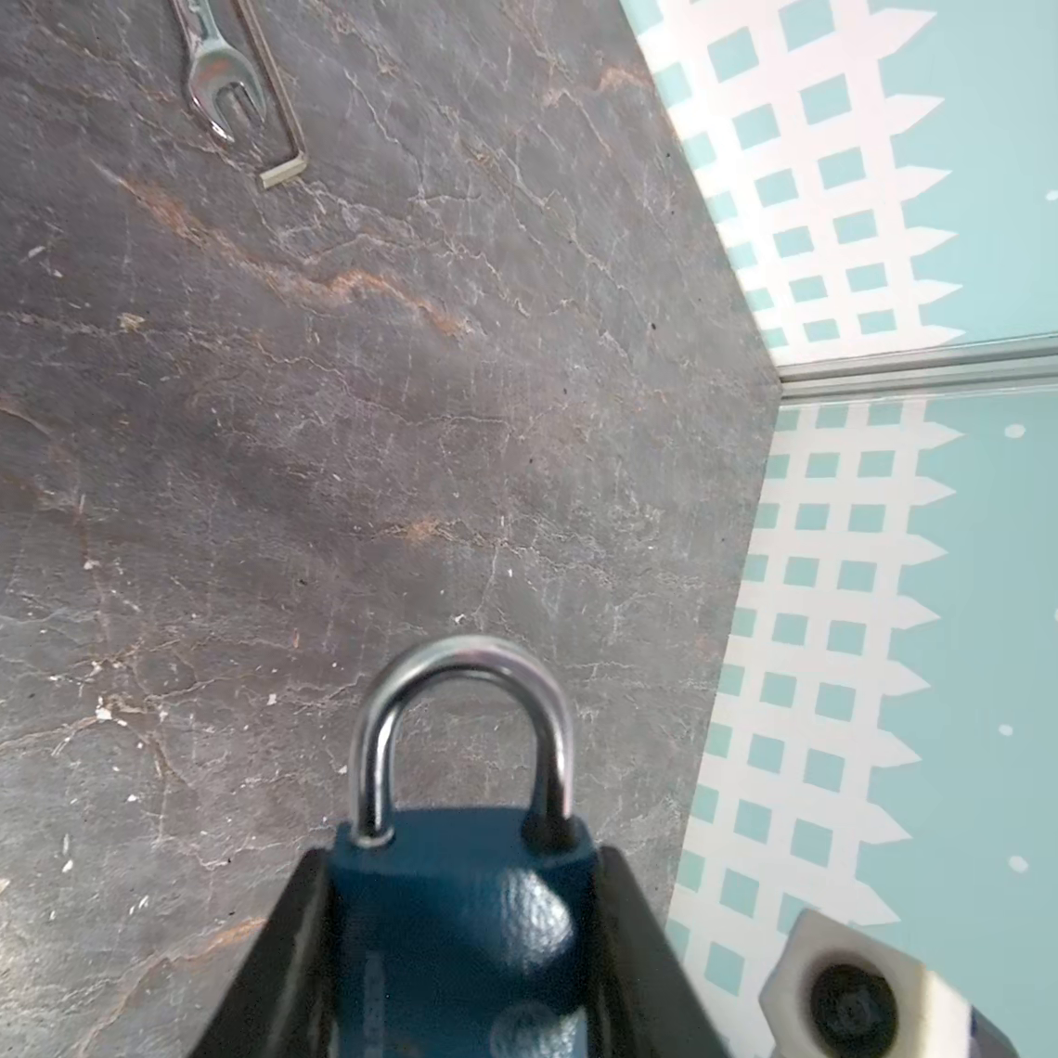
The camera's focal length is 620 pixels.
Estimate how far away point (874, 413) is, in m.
0.673
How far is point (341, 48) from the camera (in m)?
0.267
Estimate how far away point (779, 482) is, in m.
0.709
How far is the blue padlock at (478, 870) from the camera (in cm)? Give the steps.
True size ≈ 3.5 cm
Opposite edges: (329, 870), (593, 870)
Size in the image = 593 - 329 = 264 px
Distance = focal length * true size / size in the image = 620 * 3.5 / 264 = 8.2 cm
